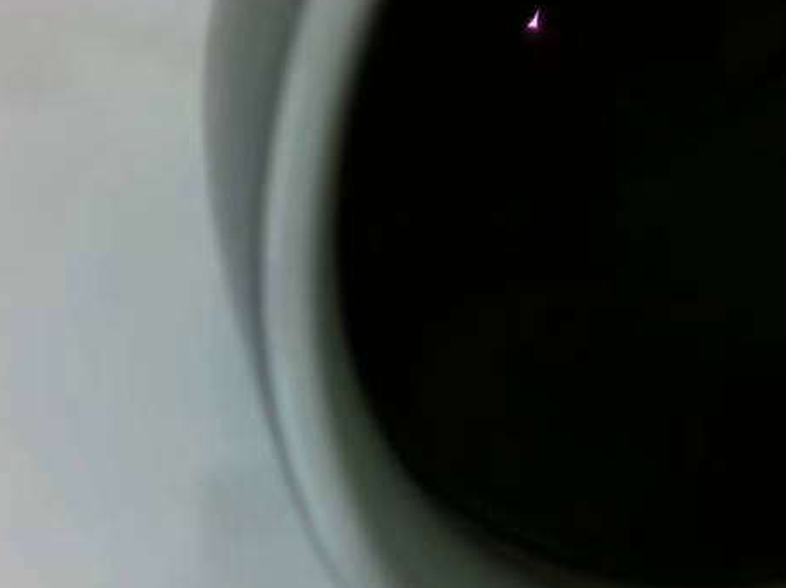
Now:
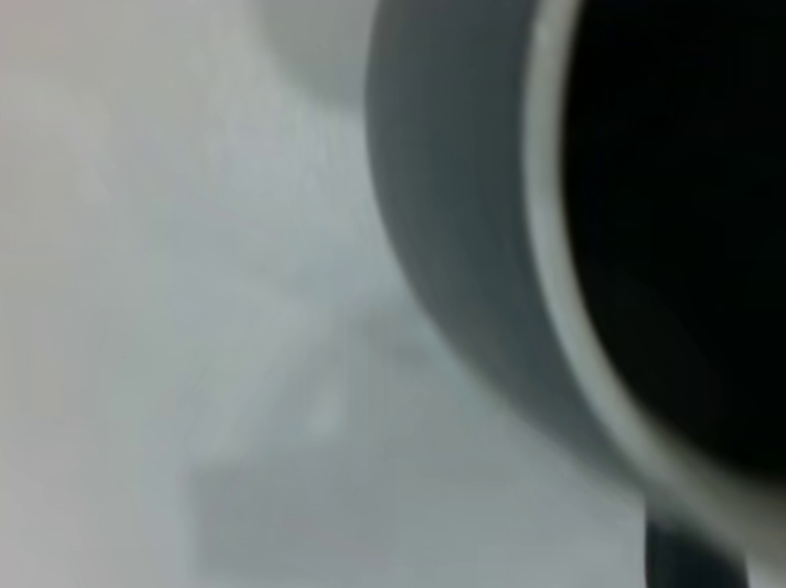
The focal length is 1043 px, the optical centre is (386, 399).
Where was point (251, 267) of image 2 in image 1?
out of view
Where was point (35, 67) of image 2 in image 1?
out of view
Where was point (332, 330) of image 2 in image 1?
out of view
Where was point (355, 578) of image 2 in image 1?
out of view
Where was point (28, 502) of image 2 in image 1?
out of view
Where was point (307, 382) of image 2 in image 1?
out of view
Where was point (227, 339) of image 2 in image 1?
out of view
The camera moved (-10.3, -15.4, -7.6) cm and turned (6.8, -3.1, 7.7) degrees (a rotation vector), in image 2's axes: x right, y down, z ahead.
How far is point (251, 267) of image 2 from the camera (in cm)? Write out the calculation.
Same point in image 1: out of view, so can't triangulate
Estimated depth ≈ 17.7 cm
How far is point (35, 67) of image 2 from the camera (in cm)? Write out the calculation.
Same point in image 1: out of view, so can't triangulate
Estimated depth ≈ 16.5 cm
